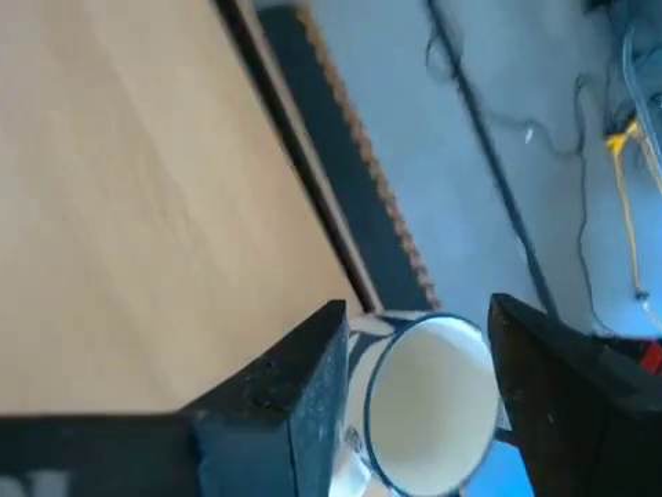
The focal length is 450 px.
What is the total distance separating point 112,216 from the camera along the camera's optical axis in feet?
0.79

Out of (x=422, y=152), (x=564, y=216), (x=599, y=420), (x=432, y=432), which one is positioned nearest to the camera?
(x=599, y=420)

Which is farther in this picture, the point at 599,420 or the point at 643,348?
the point at 643,348

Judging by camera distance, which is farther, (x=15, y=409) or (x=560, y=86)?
(x=560, y=86)

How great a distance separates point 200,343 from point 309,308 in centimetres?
6.9

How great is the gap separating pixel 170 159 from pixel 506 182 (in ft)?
5.31

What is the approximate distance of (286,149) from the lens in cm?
29.3

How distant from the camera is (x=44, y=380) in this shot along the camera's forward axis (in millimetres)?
222

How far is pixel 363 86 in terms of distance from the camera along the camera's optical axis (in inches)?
54.32

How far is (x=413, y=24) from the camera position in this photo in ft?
4.93

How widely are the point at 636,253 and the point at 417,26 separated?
1566 mm

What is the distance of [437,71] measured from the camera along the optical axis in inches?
60.69

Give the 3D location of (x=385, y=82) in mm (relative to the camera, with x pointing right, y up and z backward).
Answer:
(177, 532, -1424)

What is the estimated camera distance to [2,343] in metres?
0.22

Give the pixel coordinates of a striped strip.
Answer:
(385,234)

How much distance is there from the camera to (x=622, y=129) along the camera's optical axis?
6.958ft

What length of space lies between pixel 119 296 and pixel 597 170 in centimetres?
225.4

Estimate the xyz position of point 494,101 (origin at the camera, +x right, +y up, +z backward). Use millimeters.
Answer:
(629, 565, -1669)
